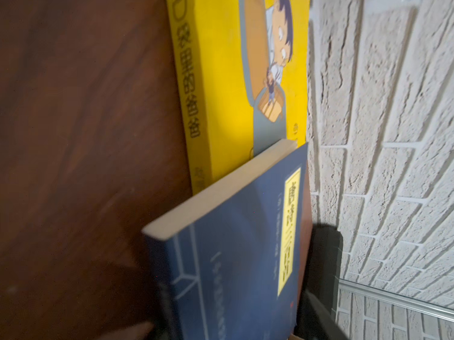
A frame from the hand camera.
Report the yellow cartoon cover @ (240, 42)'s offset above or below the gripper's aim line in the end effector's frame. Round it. Shift 0.10 metres up.
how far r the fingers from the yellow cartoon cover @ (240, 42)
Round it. About 0.11 metres straight-line.
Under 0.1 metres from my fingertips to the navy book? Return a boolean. true
